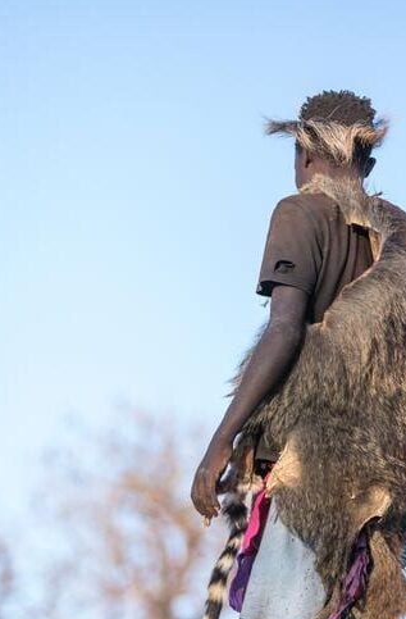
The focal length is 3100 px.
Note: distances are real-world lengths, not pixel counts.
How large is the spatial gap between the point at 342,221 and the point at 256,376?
0.86 m

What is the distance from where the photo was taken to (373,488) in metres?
9.77

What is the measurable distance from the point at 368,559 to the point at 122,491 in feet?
116

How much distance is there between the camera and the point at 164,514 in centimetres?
4449

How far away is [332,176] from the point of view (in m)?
10.5

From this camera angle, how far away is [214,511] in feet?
31.9

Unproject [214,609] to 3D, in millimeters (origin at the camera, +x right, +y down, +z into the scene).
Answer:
(37, 954, 9848)

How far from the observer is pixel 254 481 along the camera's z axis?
1007 cm

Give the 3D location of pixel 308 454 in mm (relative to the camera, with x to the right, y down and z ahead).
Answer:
(329, 454, 9707)

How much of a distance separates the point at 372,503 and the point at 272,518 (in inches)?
13.2

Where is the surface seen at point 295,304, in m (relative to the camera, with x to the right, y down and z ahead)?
(0.29, -0.02, 9.80)

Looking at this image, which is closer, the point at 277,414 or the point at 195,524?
the point at 277,414

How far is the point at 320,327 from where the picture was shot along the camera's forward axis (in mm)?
9950

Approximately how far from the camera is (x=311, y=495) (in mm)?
9641

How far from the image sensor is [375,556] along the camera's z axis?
32.0 ft

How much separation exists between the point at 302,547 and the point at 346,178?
4.73 ft

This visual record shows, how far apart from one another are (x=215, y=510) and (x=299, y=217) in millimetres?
1019

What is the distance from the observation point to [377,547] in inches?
385

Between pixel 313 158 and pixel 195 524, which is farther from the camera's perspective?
pixel 195 524

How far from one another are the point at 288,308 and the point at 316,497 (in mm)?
612

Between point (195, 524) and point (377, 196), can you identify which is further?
point (195, 524)
